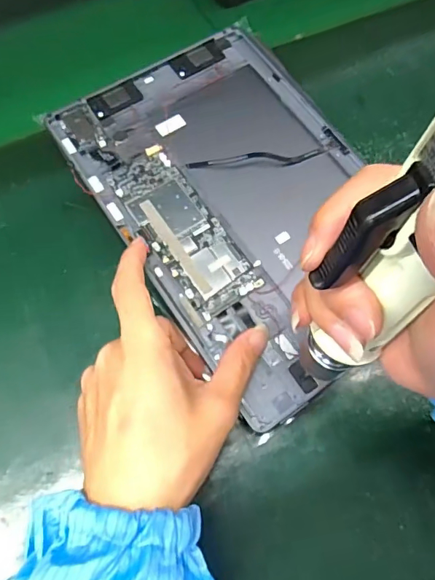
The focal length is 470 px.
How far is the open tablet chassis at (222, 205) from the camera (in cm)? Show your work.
Edge pixels: (126, 77), (321, 392)
Actual size ≈ 24.5 cm
Size in pixels = sqrt((321 - 126)^2 + (392 - 77)^2) = 370 px
Distance from the camera = focal length * actual size / size in pixels = 470 * 24.5 / 370 = 31.1 cm
